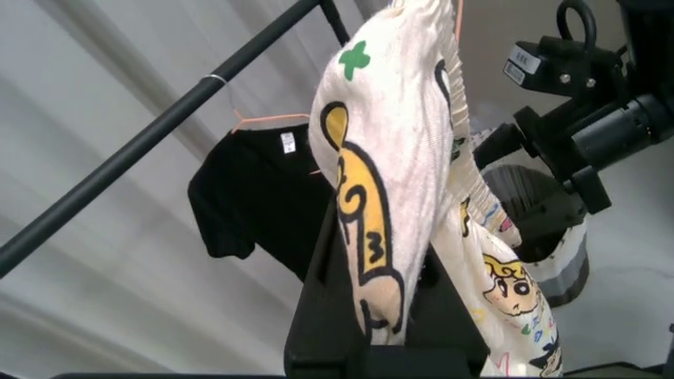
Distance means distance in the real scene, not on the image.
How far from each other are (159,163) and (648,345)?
4.335ft

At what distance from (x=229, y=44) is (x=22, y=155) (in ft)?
1.494

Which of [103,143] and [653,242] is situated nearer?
[103,143]

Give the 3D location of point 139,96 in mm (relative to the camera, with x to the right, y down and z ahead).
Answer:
(-404, -196, 711)

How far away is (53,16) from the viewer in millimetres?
602

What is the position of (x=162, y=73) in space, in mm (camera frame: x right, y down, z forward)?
(-364, -251, 729)

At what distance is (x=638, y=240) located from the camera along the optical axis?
107.6cm

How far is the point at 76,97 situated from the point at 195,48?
0.252m

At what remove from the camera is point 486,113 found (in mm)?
1643

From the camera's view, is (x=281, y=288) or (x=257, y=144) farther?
(x=281, y=288)

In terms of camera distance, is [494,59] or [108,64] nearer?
[108,64]

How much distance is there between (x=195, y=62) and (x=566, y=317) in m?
1.248

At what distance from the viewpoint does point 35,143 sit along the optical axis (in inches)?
24.18

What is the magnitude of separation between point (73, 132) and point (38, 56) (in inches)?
5.38

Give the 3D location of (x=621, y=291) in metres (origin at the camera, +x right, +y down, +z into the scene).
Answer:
(0.864, 0.303, 1.003)

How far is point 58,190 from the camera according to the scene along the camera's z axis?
646 millimetres

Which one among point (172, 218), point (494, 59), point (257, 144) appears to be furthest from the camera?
point (494, 59)

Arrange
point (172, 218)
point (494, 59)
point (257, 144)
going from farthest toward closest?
point (494, 59)
point (172, 218)
point (257, 144)

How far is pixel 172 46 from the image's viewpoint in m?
0.724

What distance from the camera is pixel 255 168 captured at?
0.582 metres

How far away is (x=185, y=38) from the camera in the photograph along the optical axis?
734 mm

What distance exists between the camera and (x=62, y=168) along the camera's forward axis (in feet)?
2.116

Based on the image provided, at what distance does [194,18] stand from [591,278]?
132.6cm
